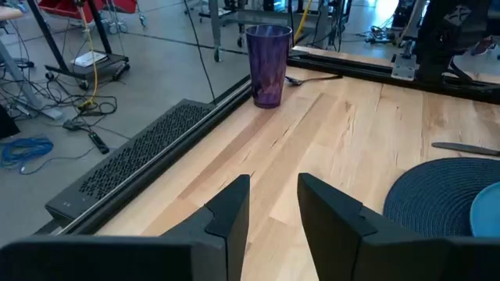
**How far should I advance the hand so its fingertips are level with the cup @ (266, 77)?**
43.9 cm

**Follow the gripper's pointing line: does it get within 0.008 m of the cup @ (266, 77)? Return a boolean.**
false

